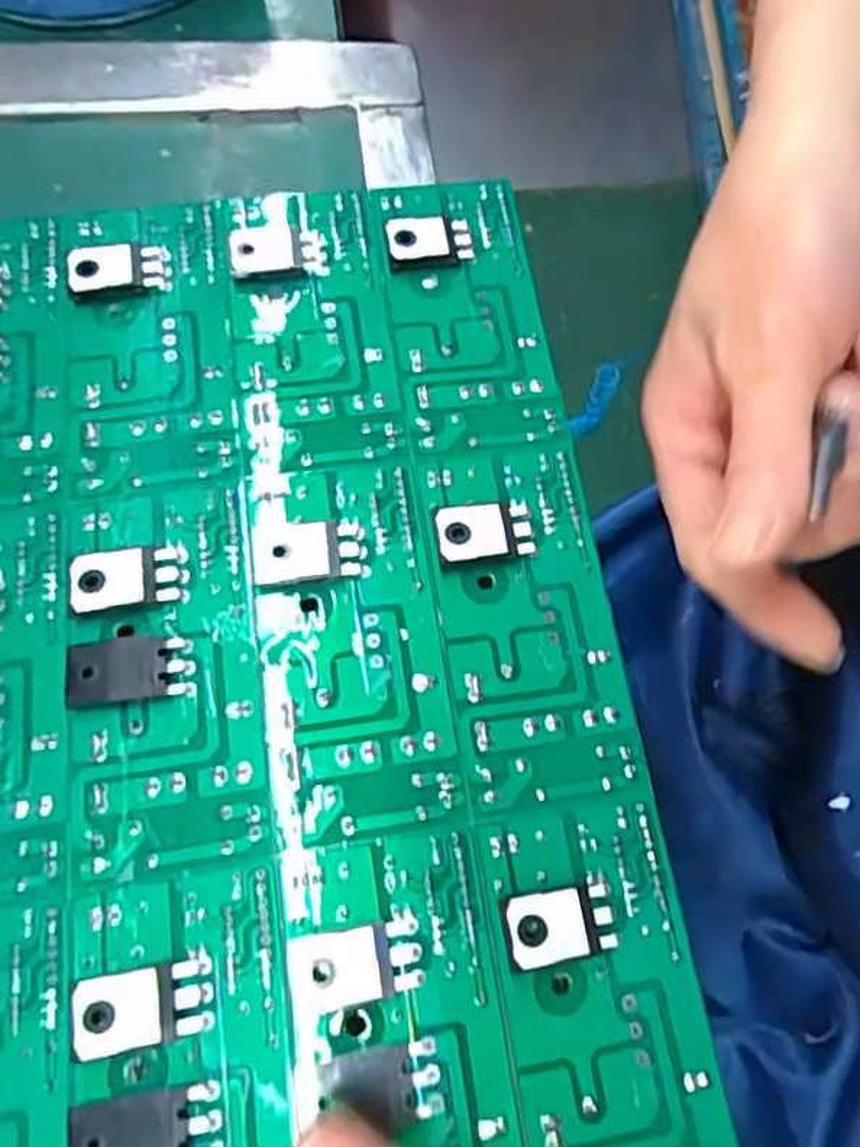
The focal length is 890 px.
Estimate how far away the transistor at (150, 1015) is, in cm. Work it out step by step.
Edges: (70, 1026), (214, 995)
Real size: about 3.0 cm
Size in the image = sqrt((214 - 70)^2 + (1026 - 995)^2) = 147 px
Distance = focal length * real size / size in the image = 890 * 3.0 / 147 = 18.2 cm
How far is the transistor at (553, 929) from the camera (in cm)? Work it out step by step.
Edges: (506, 936), (613, 915)
Real size: about 2.4 cm
Size in the image = sqrt((613 - 506)^2 + (936 - 915)^2) = 109 px
Distance = focal length * real size / size in the image = 890 * 2.4 / 109 = 19.6 cm
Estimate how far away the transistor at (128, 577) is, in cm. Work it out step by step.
Edges: (68, 588), (189, 573)
Real size: about 3.0 cm
Size in the image = sqrt((189 - 68)^2 + (588 - 573)^2) = 122 px
Distance = focal length * real size / size in the image = 890 * 3.0 / 122 = 21.9 cm
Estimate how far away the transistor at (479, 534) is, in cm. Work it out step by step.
Edges: (436, 538), (533, 529)
Real size: about 2.5 cm
Size in the image = sqrt((533 - 436)^2 + (538 - 529)^2) = 97 px
Distance = focal length * real size / size in the image = 890 * 2.5 / 97 = 22.9 cm
